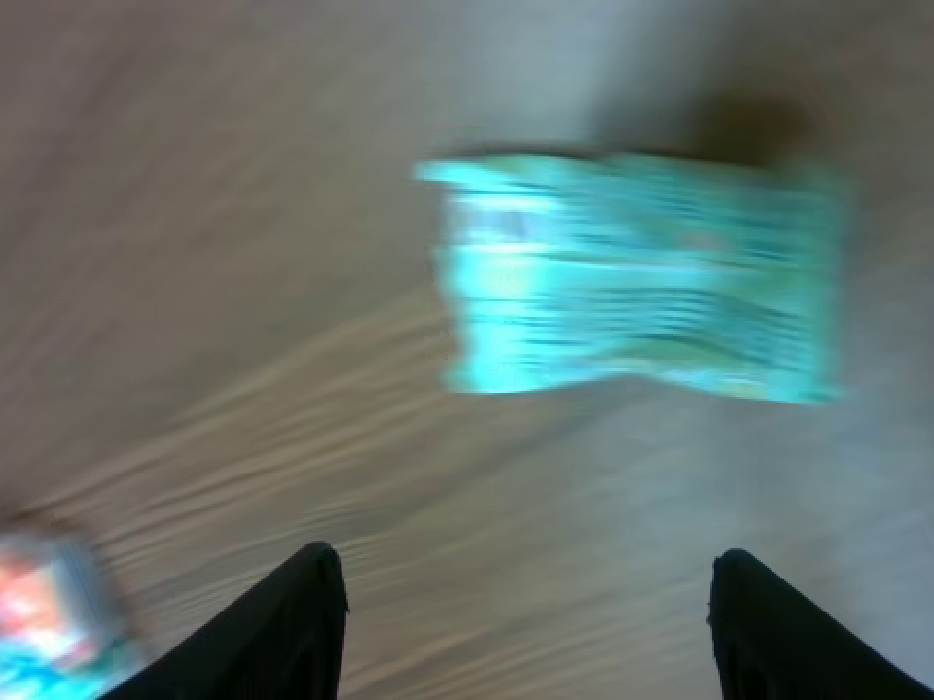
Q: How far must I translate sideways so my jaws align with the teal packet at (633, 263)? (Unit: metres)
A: right 0.026
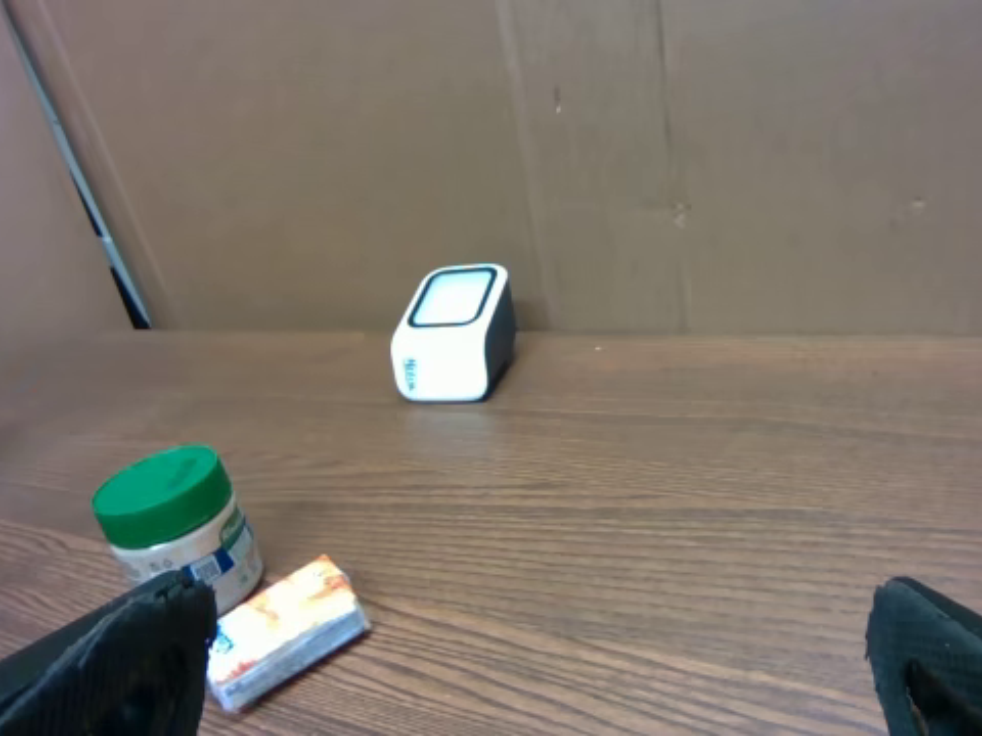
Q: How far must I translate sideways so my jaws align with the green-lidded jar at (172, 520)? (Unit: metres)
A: left 0.200
